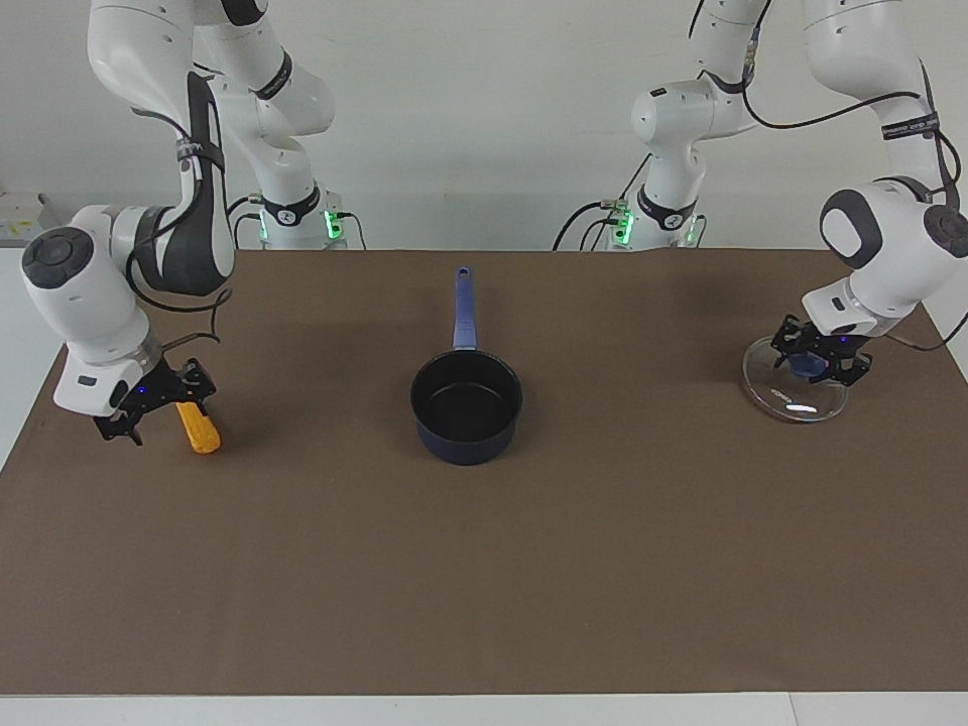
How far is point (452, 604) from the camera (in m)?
0.84
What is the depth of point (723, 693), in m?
0.78
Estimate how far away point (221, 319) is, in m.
1.13
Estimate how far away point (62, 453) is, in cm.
96.6
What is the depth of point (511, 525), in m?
0.91
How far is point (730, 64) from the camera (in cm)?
102.2
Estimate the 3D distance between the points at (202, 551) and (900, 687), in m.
0.94
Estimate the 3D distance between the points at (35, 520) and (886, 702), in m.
1.18
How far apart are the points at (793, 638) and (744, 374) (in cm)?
42.6
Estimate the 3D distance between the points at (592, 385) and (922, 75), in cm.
61.0
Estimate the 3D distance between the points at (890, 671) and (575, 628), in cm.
40.7
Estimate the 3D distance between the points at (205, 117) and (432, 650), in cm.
70.5
